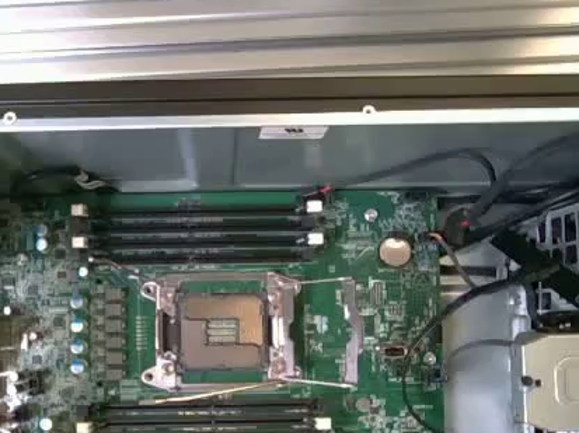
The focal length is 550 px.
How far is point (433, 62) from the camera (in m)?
0.372
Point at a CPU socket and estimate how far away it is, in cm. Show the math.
Position in the image: (220, 321)
Edges: (156, 332), (290, 330)
Span in pixels = √((290 − 156)² + (332 − 330)²) = 134 px
True span ≈ 8.6 cm
Depth = focal length × true span / span in pixels = 550 × 8.6 / 134 = 35.3 cm
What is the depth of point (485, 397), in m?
0.366
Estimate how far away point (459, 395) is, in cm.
36.5
